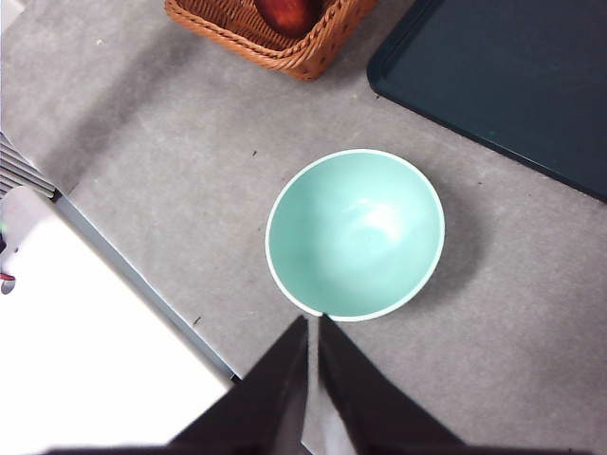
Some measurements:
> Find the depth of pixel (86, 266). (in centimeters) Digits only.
41.4
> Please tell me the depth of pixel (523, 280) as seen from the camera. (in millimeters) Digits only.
289
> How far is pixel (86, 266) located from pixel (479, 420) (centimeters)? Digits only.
36.2
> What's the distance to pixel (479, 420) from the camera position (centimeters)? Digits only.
26.9
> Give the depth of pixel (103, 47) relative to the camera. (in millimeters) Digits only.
529
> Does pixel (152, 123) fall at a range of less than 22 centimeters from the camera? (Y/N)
N.
